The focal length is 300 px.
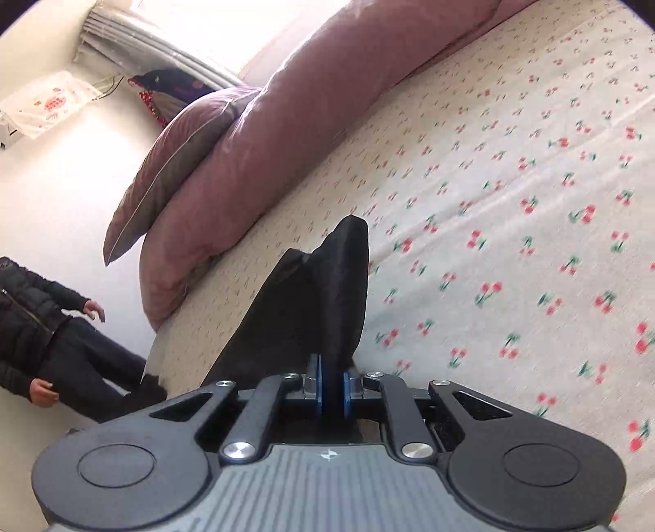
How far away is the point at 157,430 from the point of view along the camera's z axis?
0.06m

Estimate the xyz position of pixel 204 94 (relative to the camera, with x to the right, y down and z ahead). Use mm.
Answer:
(-904, -1408, 1720)

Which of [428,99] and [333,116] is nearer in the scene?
[428,99]

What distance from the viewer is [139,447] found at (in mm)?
50

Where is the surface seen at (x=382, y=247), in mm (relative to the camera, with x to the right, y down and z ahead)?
(42, -35, 244)

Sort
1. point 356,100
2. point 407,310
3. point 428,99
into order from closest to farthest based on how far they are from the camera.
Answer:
point 407,310 → point 428,99 → point 356,100

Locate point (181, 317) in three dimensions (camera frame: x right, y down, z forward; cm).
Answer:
(-37.4, 6.7, 70.0)

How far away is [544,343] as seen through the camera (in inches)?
4.48

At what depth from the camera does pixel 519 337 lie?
0.13 m

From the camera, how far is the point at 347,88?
40.8 cm

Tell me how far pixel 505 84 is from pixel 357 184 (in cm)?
20.8

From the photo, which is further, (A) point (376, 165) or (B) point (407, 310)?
(A) point (376, 165)

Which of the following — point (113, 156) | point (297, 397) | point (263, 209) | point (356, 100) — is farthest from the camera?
point (113, 156)

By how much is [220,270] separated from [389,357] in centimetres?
51.2

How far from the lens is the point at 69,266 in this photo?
1.05 meters

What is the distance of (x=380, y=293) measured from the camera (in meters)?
0.22

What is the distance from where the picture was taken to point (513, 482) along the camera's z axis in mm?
42

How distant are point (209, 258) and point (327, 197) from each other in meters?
0.43

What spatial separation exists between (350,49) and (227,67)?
6.655 feet

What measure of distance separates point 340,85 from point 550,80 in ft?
1.07

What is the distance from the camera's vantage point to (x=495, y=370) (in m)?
0.13

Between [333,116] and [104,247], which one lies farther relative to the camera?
[104,247]

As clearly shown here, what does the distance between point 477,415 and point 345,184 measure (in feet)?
1.10
